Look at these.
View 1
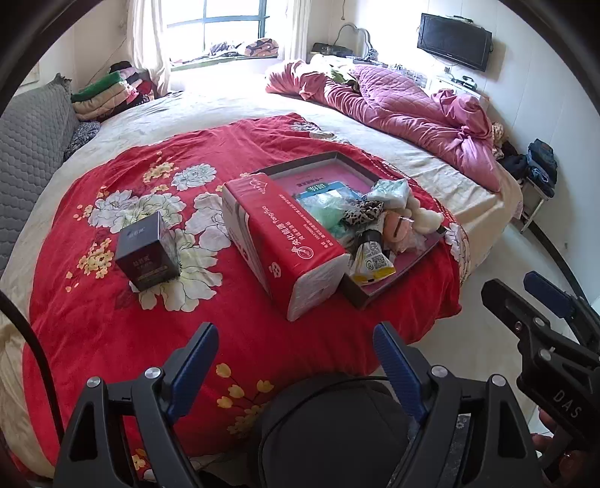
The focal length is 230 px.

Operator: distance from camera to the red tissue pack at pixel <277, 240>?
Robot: 22.7 centimetres
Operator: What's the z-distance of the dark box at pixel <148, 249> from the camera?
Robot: 24.9 centimetres
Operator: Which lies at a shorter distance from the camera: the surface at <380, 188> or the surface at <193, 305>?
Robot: the surface at <193, 305>
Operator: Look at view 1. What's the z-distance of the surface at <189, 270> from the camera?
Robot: 29.7 centimetres
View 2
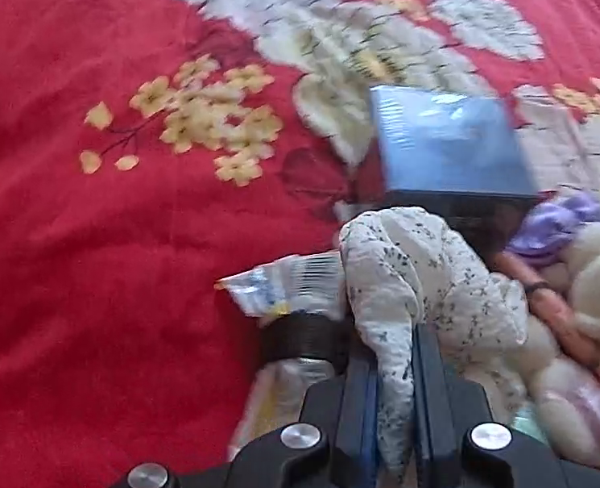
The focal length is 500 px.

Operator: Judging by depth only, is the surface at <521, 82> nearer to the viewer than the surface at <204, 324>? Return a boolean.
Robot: false
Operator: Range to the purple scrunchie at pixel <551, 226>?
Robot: 23.0 centimetres
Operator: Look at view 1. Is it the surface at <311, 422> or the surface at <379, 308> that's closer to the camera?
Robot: the surface at <311, 422>
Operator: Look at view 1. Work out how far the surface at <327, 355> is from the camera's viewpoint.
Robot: 25.7 centimetres
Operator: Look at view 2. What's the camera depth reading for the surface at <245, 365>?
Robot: 21.3 centimetres
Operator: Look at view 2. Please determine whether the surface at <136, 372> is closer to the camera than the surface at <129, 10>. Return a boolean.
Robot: true
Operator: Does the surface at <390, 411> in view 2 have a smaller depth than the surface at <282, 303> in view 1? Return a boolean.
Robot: true
